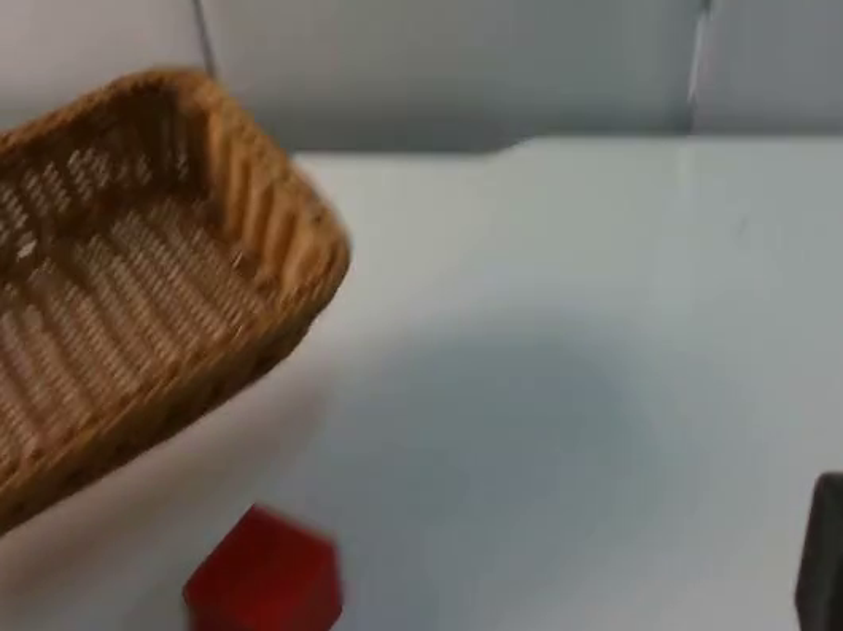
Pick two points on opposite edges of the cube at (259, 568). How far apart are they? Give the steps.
Real size ≈ 6.4 cm
Endpoints: (198, 568), (339, 568)
Apparent size = 339 - 198 = 141 px
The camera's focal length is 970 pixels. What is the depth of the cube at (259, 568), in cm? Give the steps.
Depth = focal length × real size / apparent size = 970 × 6.4 / 141 = 44.0 cm
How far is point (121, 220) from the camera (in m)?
0.563
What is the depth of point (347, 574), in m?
0.503
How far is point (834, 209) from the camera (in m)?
0.748
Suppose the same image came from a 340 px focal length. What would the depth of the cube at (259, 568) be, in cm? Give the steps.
Depth = focal length × real size / apparent size = 340 × 6.4 / 141 = 15.4 cm
